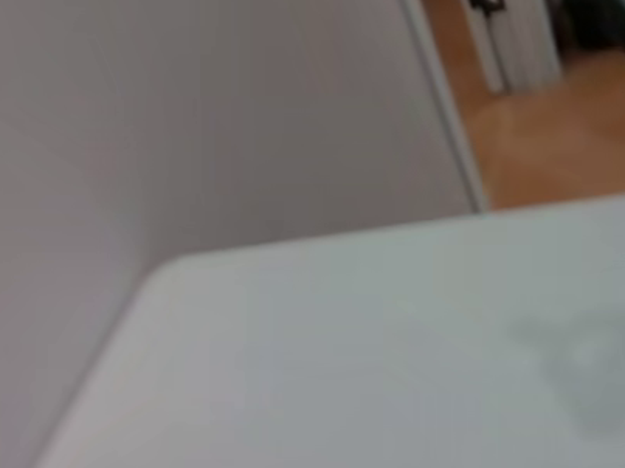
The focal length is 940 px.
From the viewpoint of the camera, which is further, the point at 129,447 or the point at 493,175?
the point at 493,175

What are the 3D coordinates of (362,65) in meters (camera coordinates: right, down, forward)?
(0.059, -0.198, 1.119)

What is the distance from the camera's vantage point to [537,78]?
222.8 centimetres

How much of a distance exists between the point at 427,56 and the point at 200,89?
646 mm

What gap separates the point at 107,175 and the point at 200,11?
8.27 inches

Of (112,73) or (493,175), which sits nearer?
(112,73)

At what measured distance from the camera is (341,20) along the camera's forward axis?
108.2 centimetres

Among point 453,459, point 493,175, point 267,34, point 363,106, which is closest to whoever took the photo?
point 453,459

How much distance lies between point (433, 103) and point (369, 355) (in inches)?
34.60

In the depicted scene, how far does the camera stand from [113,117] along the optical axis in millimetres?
674

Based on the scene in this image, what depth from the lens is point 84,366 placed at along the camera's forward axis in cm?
61.0

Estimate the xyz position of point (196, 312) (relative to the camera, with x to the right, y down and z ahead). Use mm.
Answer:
(-77, 52, 630)

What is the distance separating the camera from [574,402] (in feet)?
1.442

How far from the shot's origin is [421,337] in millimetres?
520

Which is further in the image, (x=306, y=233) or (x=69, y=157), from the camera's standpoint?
(x=306, y=233)

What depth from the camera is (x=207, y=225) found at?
765 mm

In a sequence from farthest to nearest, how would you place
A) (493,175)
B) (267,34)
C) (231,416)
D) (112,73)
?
(493,175), (267,34), (112,73), (231,416)

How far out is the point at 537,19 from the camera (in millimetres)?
2148

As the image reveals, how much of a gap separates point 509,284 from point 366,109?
620 millimetres

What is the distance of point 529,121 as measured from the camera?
6.948 feet

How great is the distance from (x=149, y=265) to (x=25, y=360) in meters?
0.143

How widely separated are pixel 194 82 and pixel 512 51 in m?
1.563

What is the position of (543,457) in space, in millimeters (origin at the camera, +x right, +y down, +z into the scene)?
(105, 102, 421)
